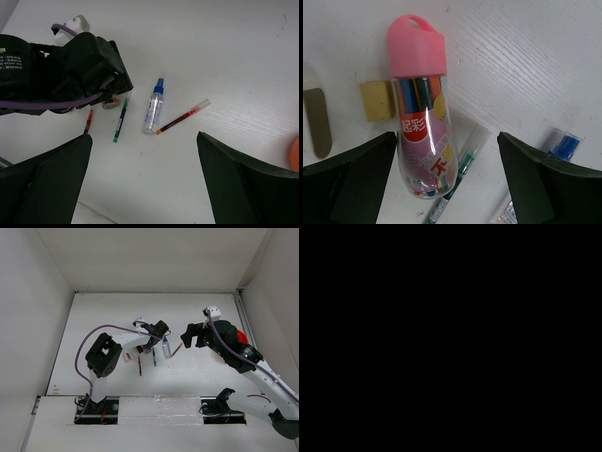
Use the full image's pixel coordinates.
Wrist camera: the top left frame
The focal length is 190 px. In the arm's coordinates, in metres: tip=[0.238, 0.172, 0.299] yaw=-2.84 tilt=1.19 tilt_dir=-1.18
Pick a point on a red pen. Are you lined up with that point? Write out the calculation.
Red pen: at (182, 117)
Spot straight below the gripper: (176, 158)
Error right in the picture ≈ 0.019 m
Error up in the picture ≈ 0.089 m
Picture right, in the arm's axes = (cos(yaw), sin(yaw)) = (cos(-2.84), sin(-2.84)) = (-0.955, -0.297)
Picture up, in the arm's axes = (-sin(yaw), cos(yaw)) = (0.297, -0.955)
Move = error right * picture right + error up * picture up = 0.019 * (-0.955, -0.297) + 0.089 * (0.297, -0.955) = (0.008, -0.091) m
Target = tip + move = (0.238, 0.172) + (0.008, -0.091) = (0.246, 0.081) m
Distance to move = sqrt(0.008^2 + (-0.091)^2) = 0.091 m
Lined up (within 0.02 m)? 0.091 >= 0.02, so no
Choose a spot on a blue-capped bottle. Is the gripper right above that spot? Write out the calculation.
Blue-capped bottle: at (153, 109)
Spot straight below the gripper: (176, 158)
Error right in the picture ≈ -0.045 m
Error up in the picture ≈ 0.111 m
Picture right, in the arm's axes = (cos(yaw), sin(yaw)) = (cos(-2.84), sin(-2.84)) = (-0.955, -0.297)
Picture up, in the arm's axes = (-sin(yaw), cos(yaw)) = (0.297, -0.955)
Move = error right * picture right + error up * picture up = -0.045 * (-0.955, -0.297) + 0.111 * (0.297, -0.955) = (0.076, -0.093) m
Target = tip + move = (0.238, 0.172) + (0.076, -0.093) = (0.314, 0.079) m
Distance to move = sqrt(0.076^2 + (-0.093)^2) = 0.120 m
Lined up (within 0.02 m)? 0.120 >= 0.02, so no
